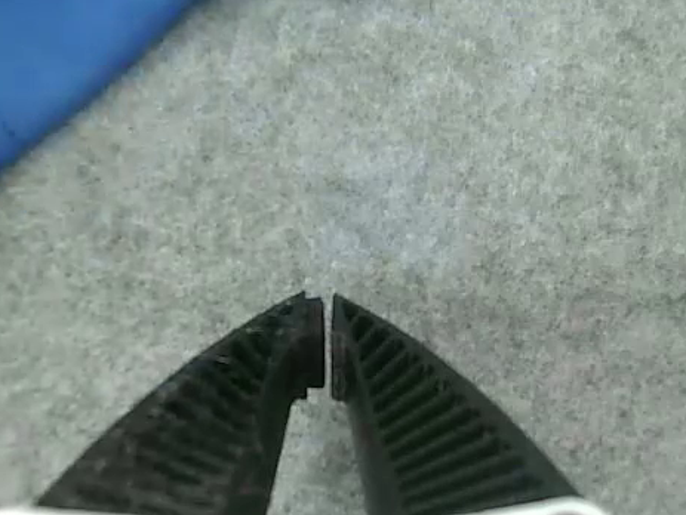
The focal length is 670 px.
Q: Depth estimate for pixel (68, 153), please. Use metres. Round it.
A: 0.14 m
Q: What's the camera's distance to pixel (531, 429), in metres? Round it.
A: 0.14 m
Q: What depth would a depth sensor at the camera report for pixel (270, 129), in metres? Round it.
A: 0.14 m
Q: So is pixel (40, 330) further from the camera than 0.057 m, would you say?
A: yes
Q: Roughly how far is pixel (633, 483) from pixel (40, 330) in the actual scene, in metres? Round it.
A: 0.12 m
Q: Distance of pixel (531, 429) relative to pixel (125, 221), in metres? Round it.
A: 0.09 m
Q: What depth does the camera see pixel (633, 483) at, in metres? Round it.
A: 0.14 m
